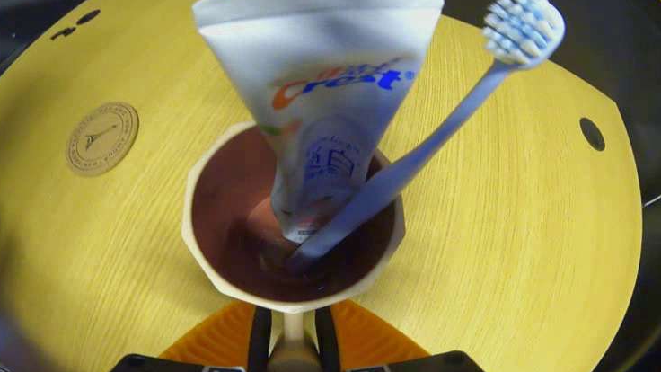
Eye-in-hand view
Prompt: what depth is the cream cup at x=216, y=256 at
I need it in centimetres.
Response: About 9.6 centimetres from the camera.

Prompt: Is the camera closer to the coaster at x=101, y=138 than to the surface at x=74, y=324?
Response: no

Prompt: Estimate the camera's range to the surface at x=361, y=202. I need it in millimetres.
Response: The surface at x=361, y=202 sits about 93 millimetres away.

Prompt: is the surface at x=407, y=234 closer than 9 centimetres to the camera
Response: no

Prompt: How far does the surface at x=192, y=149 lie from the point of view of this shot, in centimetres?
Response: Somewhere near 21.5 centimetres.

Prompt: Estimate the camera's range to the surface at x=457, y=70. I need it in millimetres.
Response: The surface at x=457, y=70 sits about 268 millimetres away.

